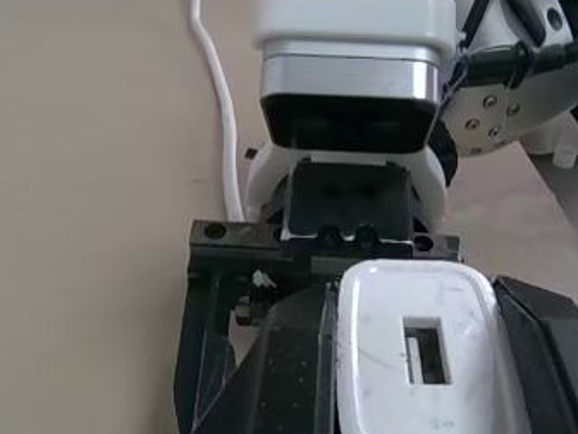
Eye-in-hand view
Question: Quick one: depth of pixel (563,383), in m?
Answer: I'd say 0.068 m.

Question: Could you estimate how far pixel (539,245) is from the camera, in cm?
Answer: It's 28.7 cm away.

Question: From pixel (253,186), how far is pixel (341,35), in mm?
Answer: It's about 84 mm.

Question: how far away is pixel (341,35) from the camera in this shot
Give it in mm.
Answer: 148 mm or so.

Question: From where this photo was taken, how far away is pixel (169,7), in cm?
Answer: Looks like 53.9 cm.

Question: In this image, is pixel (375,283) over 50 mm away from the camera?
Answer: Yes

